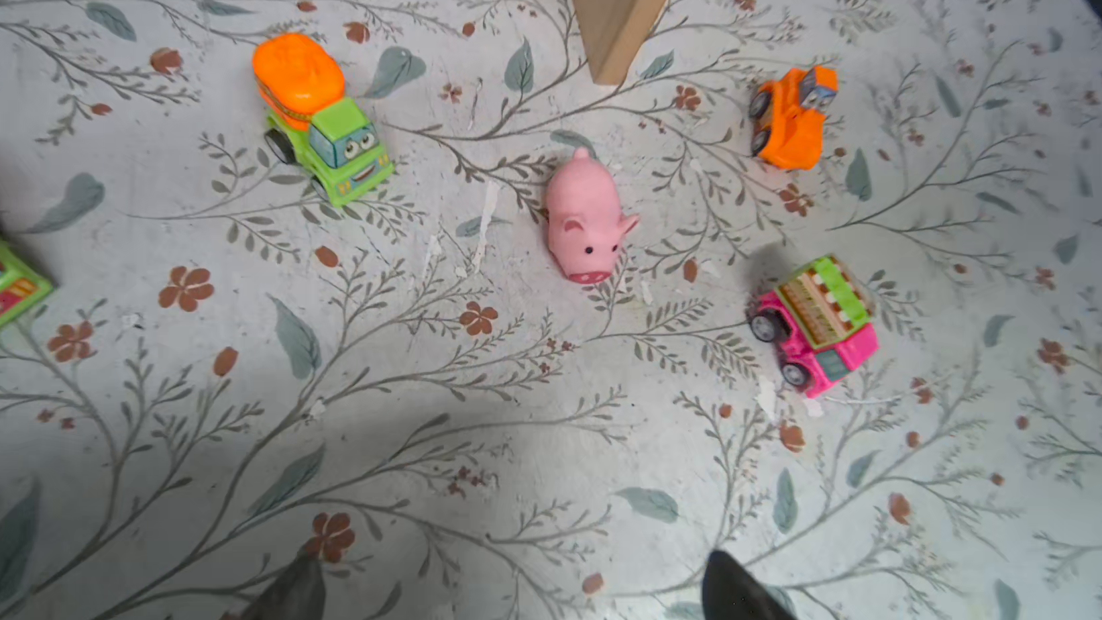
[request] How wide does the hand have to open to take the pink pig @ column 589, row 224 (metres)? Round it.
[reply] 0.03 m
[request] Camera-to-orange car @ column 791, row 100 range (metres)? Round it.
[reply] 0.22 m
